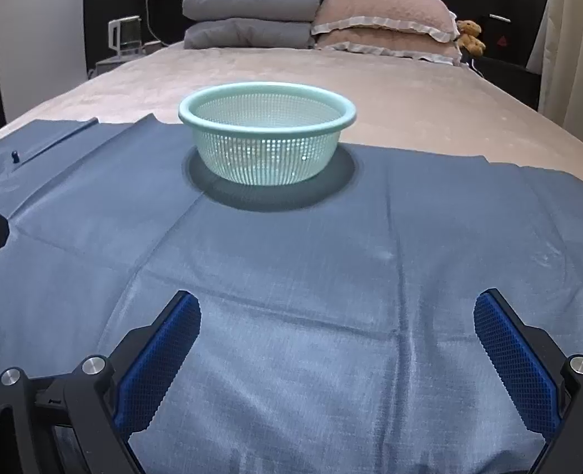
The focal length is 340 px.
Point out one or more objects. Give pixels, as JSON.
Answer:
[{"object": "mint-green mesh basket", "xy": [267, 139]}]

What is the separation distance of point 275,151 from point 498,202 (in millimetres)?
259

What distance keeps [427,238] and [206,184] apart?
23.9 centimetres

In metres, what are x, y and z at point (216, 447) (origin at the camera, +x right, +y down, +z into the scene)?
(-0.046, 0.122, 0.168)

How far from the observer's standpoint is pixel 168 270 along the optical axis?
26.6cm

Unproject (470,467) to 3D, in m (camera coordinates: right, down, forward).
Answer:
(0.097, 0.140, 0.147)

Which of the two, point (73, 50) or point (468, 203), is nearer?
point (468, 203)

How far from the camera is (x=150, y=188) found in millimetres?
358

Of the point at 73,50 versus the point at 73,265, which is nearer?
the point at 73,265

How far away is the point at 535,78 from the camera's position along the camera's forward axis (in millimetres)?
1309

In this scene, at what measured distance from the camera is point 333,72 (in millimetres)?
871

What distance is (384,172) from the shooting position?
0.40m

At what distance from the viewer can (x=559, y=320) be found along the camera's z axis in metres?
0.21

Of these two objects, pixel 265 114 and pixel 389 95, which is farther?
pixel 389 95

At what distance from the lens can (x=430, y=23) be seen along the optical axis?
118.1 centimetres

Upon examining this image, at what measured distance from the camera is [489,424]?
0.534 ft

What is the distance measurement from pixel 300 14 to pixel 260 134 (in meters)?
1.30

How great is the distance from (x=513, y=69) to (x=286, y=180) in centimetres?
169.5
